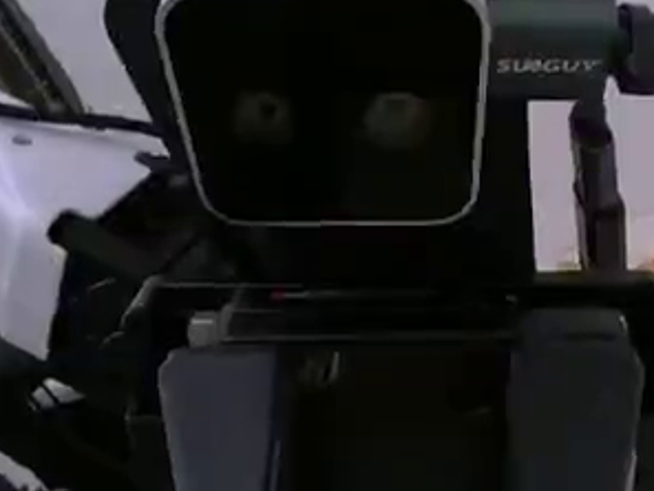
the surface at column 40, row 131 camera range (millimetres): 298
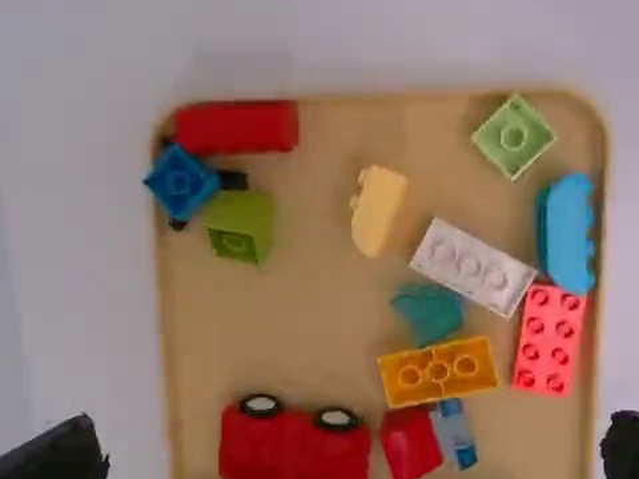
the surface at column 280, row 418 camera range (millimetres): 313
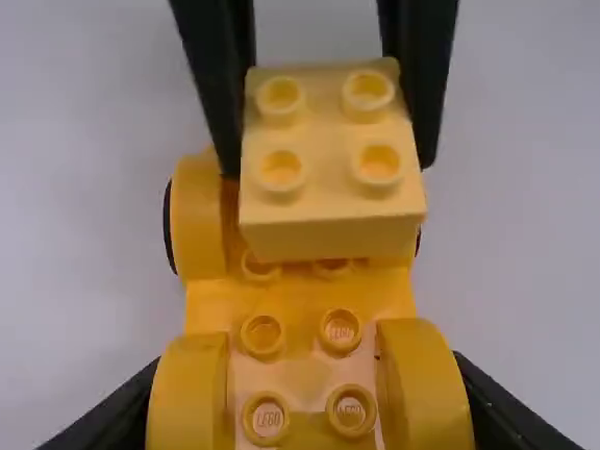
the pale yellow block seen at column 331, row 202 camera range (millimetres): 71
